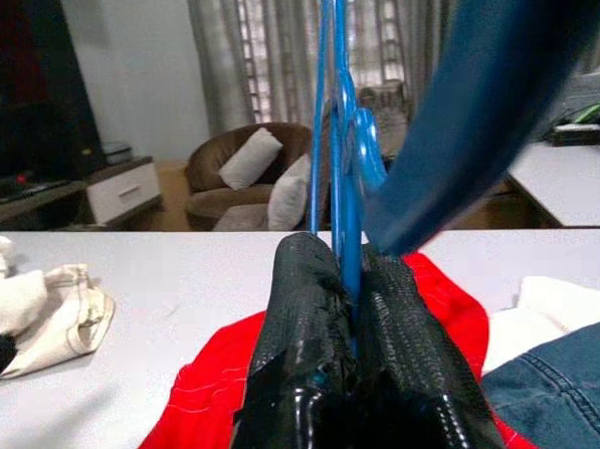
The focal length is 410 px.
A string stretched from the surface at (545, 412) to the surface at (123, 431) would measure 322 mm.
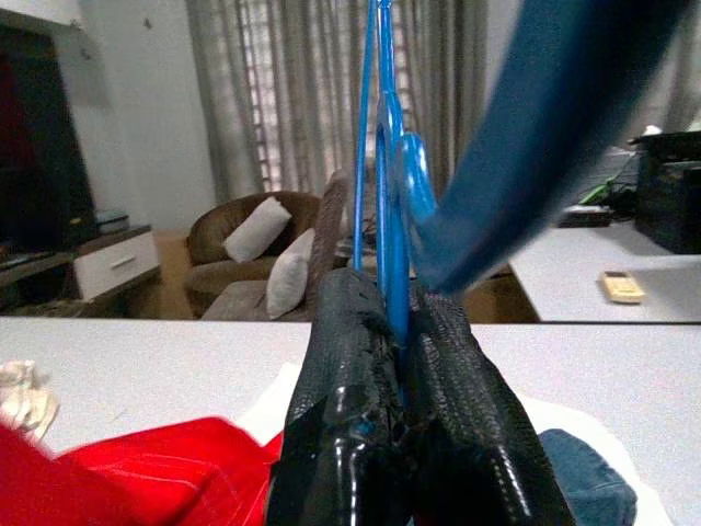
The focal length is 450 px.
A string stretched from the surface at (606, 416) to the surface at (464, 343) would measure 466 mm.
